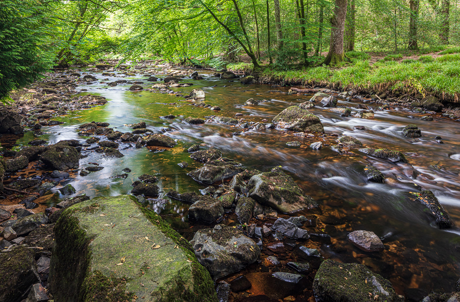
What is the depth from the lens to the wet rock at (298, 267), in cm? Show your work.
Opposite edges: (287, 264), (309, 266)
Real size across the view ~ 28.3 cm
Apparent size = sqrt((309 - 287)**2 + (266 - 264)**2) = 22 px
Focal length ~ 240 px
Depth = focal length * real size / apparent size = 240 * 28.3 / 22 = 308.7 cm
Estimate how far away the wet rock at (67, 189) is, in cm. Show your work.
Opposite edges: (61, 193), (73, 187)
Real size across the view ~ 26.9 cm
Apparent size = sqrt((73 - 61)**2 + (193 - 187)**2) = 13 px
Depth = focal length * real size / apparent size = 240 * 26.9 / 13 = 496.6 cm
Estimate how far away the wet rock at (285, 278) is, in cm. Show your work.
Opposite edges: (272, 274), (301, 278)
Real size across the view ~ 34.7 cm
Apparent size = sqrt((301 - 272)**2 + (278 - 274)**2) = 29 px
Depth = focal length * real size / apparent size = 240 * 34.7 / 29 = 287.2 cm
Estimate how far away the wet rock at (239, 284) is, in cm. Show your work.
Opposite edges: (231, 289), (248, 280)
Real size across the view ~ 22.6 cm
Apparent size = sqrt((248 - 231)**2 + (289 - 280)**2) = 19 px
Depth = focal length * real size / apparent size = 240 * 22.6 / 19 = 285.5 cm
